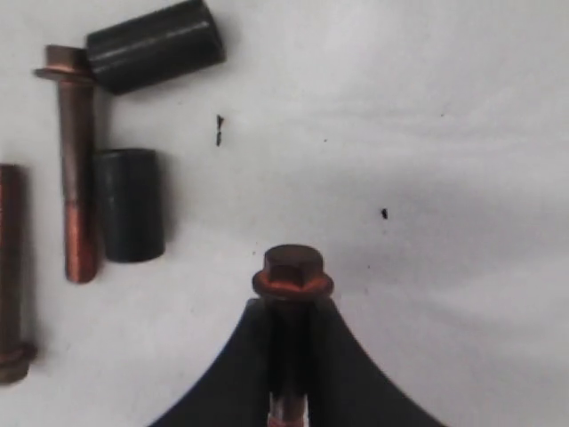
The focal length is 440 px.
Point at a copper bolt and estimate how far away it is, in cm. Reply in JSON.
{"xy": [68, 68], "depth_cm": 12.2}
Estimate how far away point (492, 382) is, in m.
0.162
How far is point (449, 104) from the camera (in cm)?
13.9
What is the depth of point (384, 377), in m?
0.081
